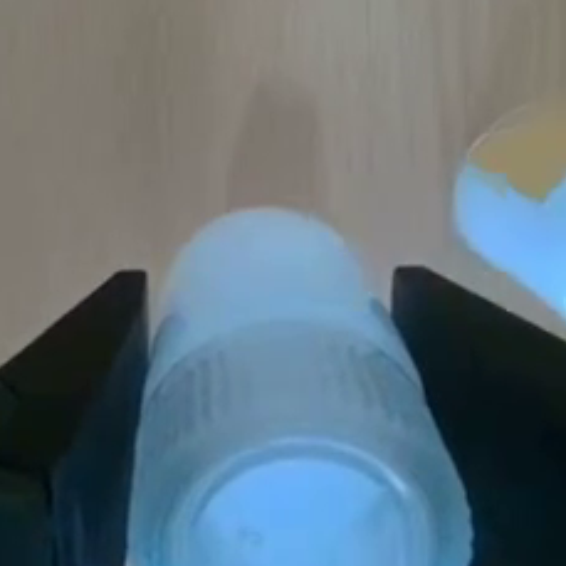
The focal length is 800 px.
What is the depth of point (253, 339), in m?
0.083
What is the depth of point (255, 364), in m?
0.079
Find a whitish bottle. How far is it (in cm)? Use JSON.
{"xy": [280, 456], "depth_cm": 6.7}
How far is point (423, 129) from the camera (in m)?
0.162
